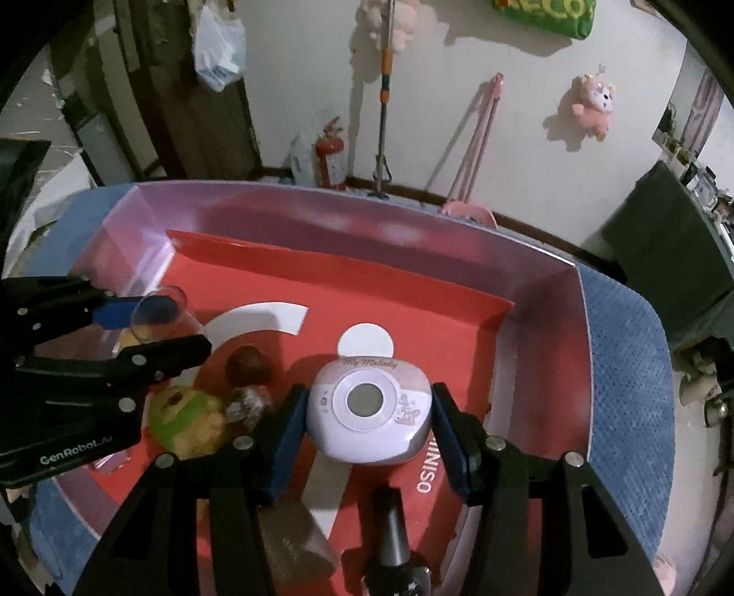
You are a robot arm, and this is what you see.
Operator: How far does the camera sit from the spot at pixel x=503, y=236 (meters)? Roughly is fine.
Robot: It's roughly 0.12 metres from the lens.
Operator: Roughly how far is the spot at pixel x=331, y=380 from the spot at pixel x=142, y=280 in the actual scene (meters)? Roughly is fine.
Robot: I get 0.21 metres.
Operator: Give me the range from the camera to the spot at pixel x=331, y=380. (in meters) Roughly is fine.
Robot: Close to 0.11 metres.
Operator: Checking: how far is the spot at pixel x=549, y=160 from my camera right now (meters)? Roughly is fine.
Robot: 0.84 metres from the camera.
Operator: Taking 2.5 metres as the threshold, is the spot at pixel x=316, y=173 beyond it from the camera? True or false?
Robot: False.
